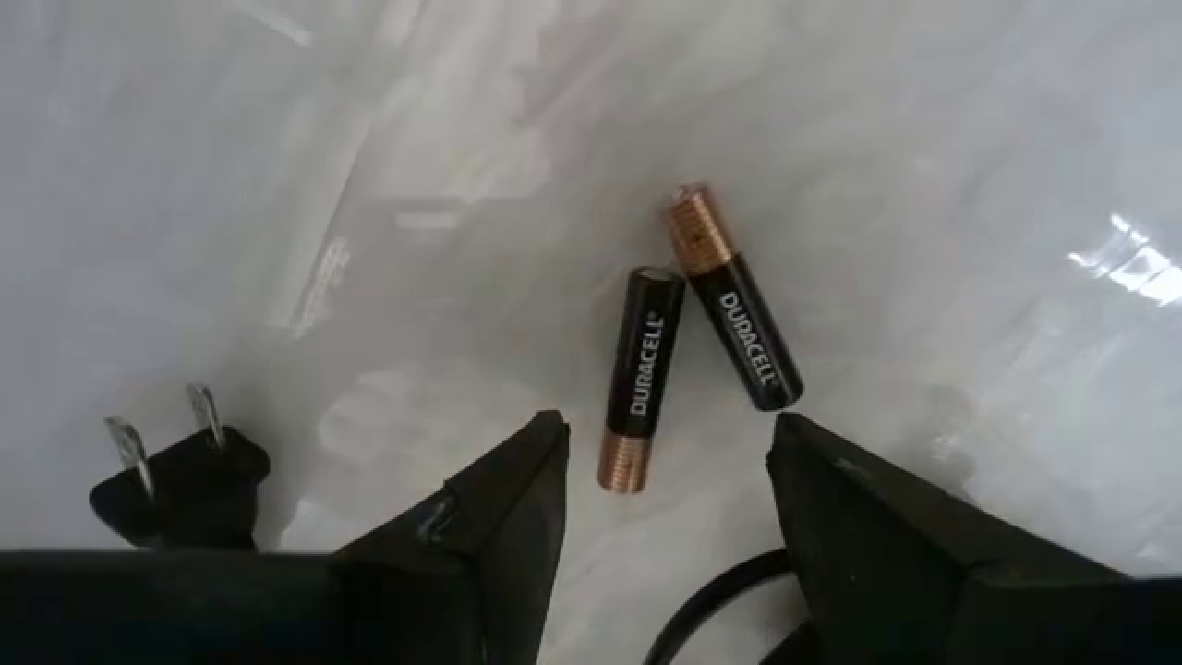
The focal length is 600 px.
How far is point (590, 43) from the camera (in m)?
0.10
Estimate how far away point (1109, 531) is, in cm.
14.0
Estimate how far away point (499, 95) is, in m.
0.11
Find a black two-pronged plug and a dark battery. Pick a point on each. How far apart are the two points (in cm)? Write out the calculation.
Black two-pronged plug: at (178, 505), depth ≈ 12.2 cm
Dark battery: at (654, 296), depth ≈ 11.2 cm
Difference in the image plane ≈ 10.6 cm
Depth difference = 12.2 - 11.2 = 1.0 cm
Distance = √(difference in the image plane² + depth difference²) = √(10.6² + 1.0²) = 10.6 cm
